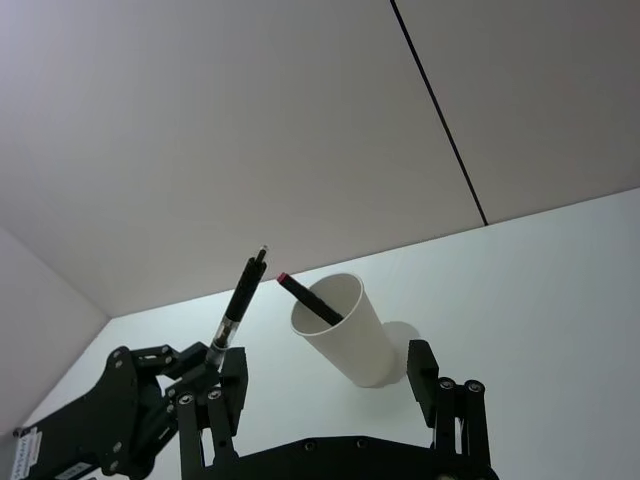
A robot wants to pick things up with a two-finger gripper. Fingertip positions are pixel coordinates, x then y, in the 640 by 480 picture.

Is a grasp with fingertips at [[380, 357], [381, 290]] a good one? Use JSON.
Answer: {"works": false, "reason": "slips"}

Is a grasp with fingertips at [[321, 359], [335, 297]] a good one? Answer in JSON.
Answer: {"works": true}

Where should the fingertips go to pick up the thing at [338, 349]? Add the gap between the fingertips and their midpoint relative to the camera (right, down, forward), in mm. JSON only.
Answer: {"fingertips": [[307, 350], [316, 287]], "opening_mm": 89, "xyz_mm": [-5, 81, 419]}

